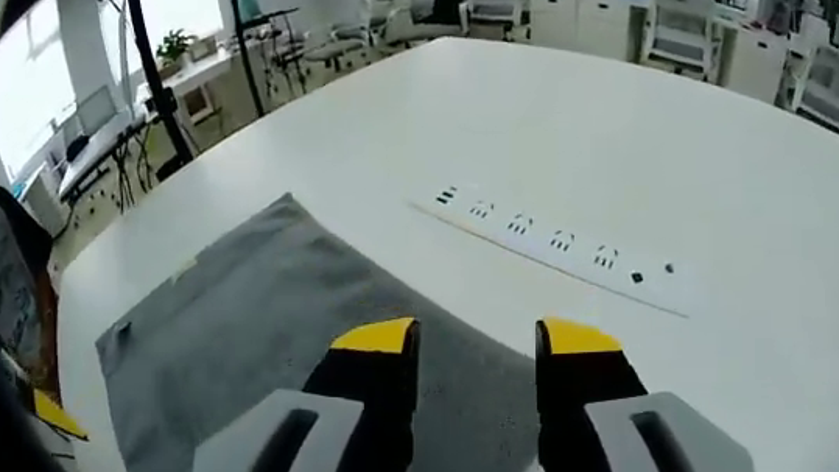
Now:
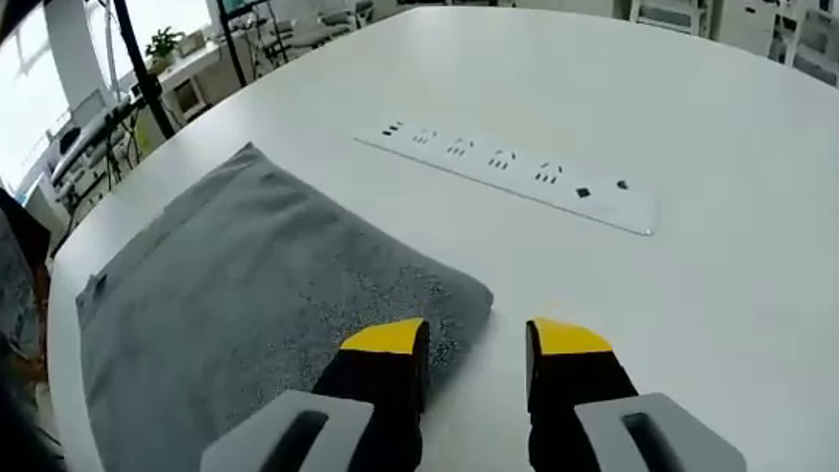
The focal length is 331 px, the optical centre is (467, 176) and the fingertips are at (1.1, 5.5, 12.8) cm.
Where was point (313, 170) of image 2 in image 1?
[363, 237]
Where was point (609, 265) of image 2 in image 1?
[655, 346]
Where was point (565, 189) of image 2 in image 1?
[622, 273]
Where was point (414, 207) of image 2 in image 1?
[483, 291]
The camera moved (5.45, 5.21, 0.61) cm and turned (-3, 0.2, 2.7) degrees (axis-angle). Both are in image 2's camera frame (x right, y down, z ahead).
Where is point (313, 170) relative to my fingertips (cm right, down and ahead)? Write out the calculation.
Same point in image 1: (363, 237)
Lens distortion: too large to triangulate
Depth by eye ≈ 29.9 cm
Right of the camera ≈ -15.0 cm
Down from the camera ≈ -0.6 cm
Offset = (right, down, depth) - fingertips = (-15.0, -0.6, 29.9) - (1.1, 5.5, 12.8) = (-16.1, -6.1, 17.1) cm
If I closed now, would that point be between the fingertips? no
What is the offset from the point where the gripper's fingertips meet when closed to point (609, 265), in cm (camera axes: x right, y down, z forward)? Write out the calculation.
Same point in image 1: (655, 346)
Lens distortion: too large to triangulate
Depth by eye ≈ 18.5 cm
Right of the camera ≈ 8.7 cm
Down from the camera ≈ 5.5 cm
Offset = (right, down, depth) - fingertips = (8.7, 5.5, 18.5) - (1.1, 5.5, 12.8) = (7.6, 0.0, 5.7) cm
If I closed now, would that point be between the fingertips? no
